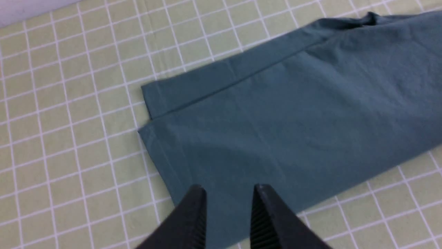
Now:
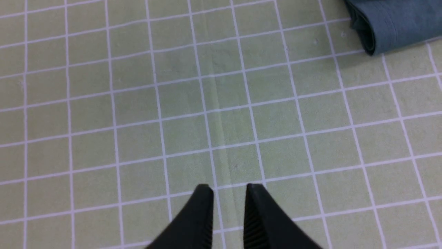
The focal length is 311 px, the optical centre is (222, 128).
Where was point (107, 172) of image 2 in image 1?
out of view
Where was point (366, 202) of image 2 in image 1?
out of view
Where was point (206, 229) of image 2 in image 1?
on the gripper
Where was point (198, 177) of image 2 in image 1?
out of view
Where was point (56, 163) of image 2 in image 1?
out of view
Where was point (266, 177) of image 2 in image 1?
out of view
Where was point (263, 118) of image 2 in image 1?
out of view
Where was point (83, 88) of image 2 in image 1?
out of view
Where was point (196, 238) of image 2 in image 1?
on the gripper
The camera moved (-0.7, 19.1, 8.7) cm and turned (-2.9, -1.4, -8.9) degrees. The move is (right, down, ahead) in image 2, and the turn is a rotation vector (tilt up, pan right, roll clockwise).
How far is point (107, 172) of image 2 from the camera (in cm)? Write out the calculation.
Match in image 1: out of view, so can't triangulate
Depth ≈ 31.9 cm
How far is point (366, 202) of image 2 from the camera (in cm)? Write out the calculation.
Match in image 1: out of view, so can't triangulate
Depth ≈ 29.5 cm
